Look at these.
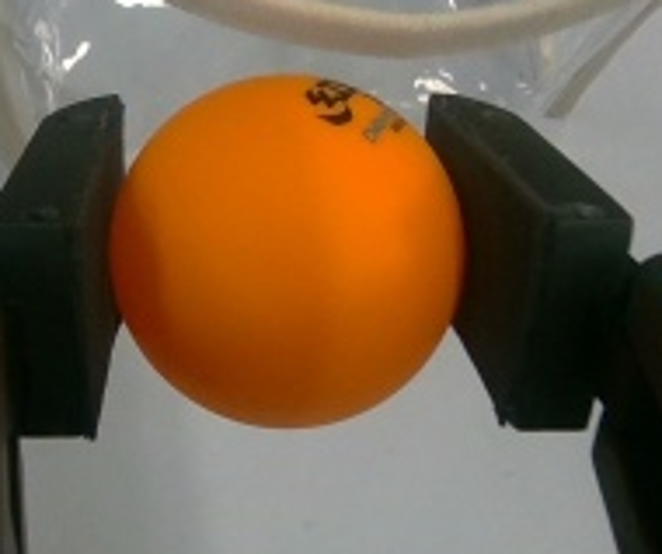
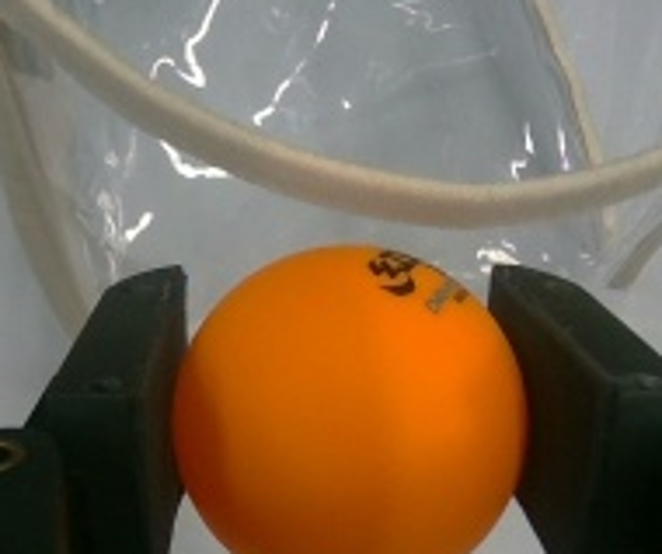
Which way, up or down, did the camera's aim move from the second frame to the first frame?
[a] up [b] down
b
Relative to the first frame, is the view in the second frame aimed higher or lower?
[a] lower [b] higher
b
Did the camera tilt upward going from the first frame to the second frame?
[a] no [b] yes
b
